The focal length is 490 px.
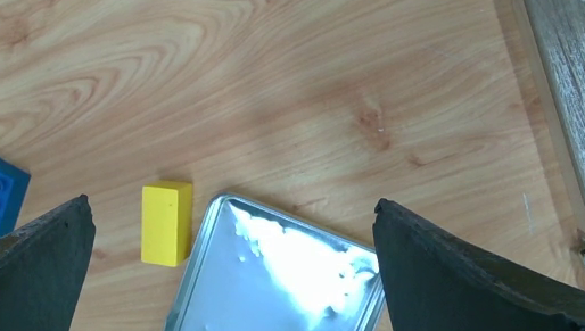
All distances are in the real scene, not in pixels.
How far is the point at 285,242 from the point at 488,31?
169mm

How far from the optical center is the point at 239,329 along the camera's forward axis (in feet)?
1.067

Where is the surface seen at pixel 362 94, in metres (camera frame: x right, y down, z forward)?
(0.040, -0.042, 0.295)

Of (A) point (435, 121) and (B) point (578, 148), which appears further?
(A) point (435, 121)

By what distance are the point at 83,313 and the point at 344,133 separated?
0.756 feet

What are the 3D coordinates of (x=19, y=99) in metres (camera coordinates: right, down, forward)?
(-0.198, -0.048, 0.336)

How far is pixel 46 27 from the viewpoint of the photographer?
32.5 cm

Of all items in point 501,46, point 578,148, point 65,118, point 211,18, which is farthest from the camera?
point 65,118

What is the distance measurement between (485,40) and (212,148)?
0.171 metres

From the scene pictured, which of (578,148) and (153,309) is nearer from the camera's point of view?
(578,148)

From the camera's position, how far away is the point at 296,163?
30.7 centimetres

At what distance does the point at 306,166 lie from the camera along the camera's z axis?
1.005 feet

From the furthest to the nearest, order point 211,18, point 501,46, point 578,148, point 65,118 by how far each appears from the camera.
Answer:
1. point 65,118
2. point 211,18
3. point 501,46
4. point 578,148

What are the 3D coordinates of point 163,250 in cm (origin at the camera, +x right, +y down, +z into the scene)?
(-8.2, 5.4, 30.4)

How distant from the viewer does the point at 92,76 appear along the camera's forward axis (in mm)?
323

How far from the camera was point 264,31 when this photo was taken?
299 mm

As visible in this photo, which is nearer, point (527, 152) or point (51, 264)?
point (51, 264)

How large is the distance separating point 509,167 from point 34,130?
0.311 meters

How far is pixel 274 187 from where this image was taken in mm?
312

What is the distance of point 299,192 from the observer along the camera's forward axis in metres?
0.310

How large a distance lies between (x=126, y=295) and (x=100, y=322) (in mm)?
32

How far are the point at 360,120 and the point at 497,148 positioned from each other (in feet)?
0.251

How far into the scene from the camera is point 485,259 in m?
0.104
